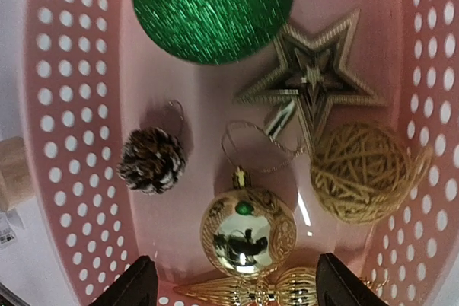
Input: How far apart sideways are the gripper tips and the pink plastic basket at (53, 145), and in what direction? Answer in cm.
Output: 10.3 cm left, approximately.
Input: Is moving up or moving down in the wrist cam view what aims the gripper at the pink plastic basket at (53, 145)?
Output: The answer is up.
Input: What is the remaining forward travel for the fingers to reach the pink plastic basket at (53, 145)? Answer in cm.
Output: 4.9 cm forward.
